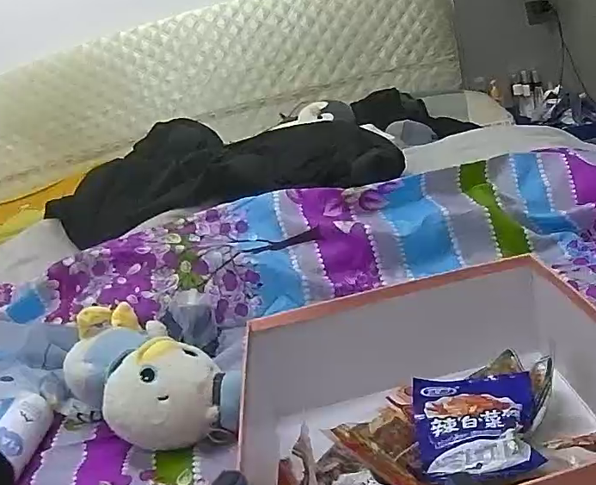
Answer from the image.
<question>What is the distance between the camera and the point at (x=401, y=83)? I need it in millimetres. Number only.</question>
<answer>2144</answer>
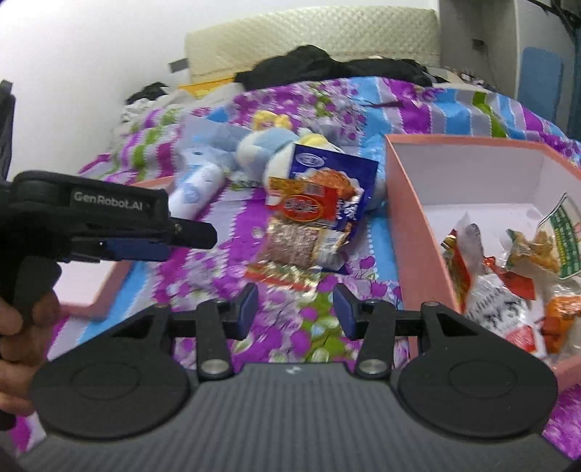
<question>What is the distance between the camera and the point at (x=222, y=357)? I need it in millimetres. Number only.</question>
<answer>61</answer>
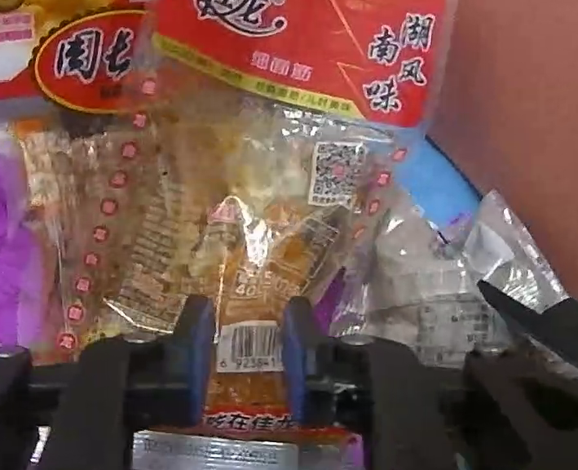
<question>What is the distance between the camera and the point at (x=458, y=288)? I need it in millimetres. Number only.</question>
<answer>186</answer>
